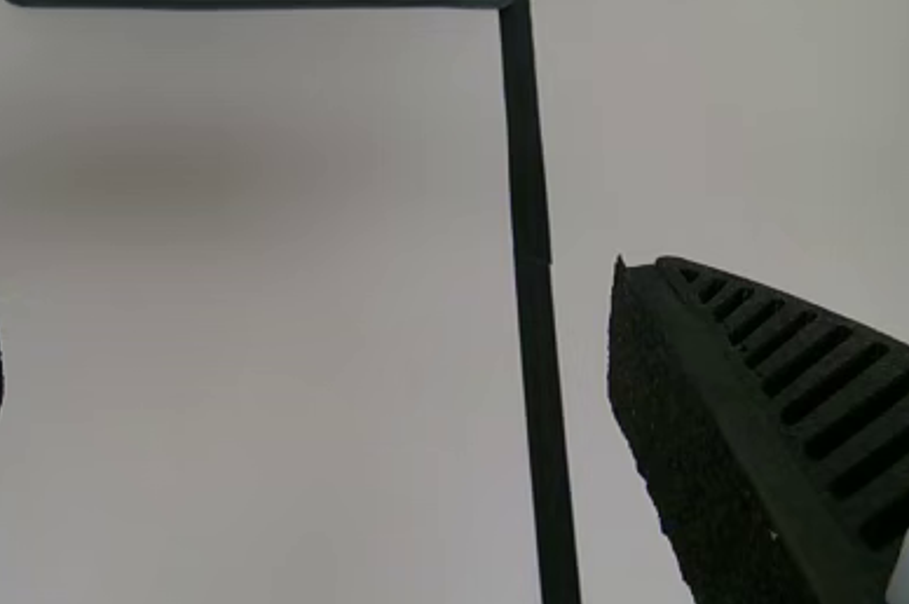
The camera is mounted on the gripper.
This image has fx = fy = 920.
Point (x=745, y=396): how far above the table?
Its height is 0.349m.
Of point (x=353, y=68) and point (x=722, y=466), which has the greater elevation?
Point (x=722, y=466) is higher.
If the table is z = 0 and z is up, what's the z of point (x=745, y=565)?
Its height is 0.351m.
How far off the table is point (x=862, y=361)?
Its height is 0.349m.
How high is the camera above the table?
The camera is at 0.432m.
